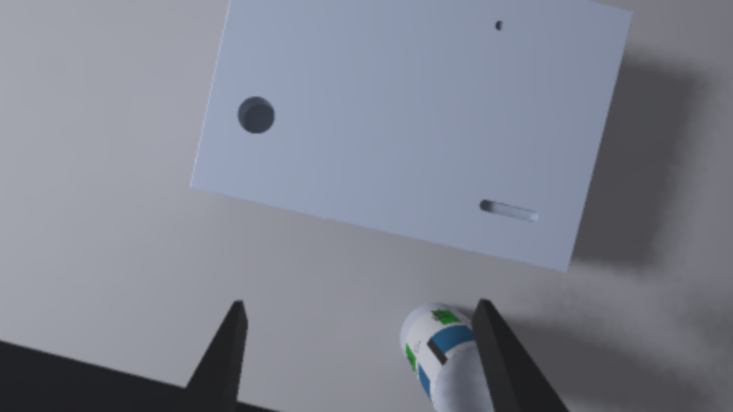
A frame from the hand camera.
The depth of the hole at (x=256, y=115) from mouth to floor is 0.02 m.
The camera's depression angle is 82°.
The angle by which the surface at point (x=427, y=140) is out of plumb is 90°.
